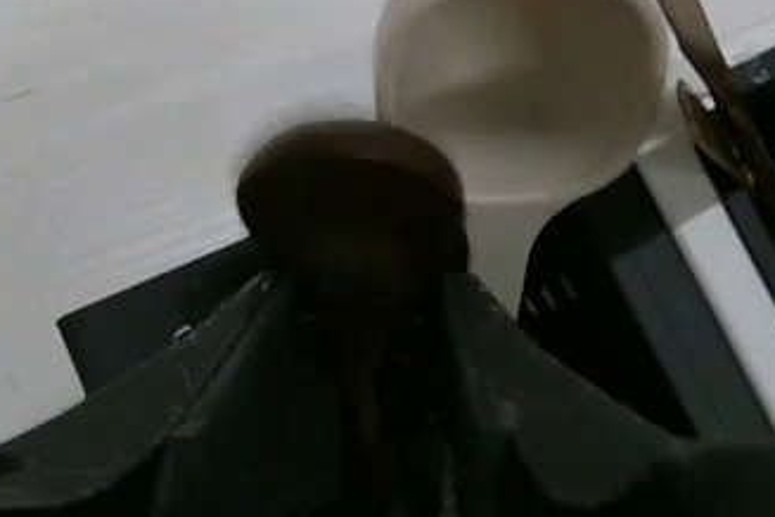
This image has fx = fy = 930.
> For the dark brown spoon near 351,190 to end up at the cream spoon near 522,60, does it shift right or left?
right
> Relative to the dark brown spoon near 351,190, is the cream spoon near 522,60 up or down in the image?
up
